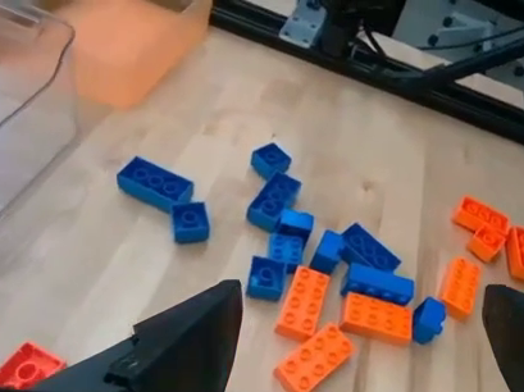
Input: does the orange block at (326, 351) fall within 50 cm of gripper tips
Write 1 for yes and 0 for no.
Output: 1
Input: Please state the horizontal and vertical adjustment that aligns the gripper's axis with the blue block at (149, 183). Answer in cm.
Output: left by 18.0 cm, then down by 3.4 cm
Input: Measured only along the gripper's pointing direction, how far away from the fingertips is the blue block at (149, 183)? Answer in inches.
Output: 11.5 in
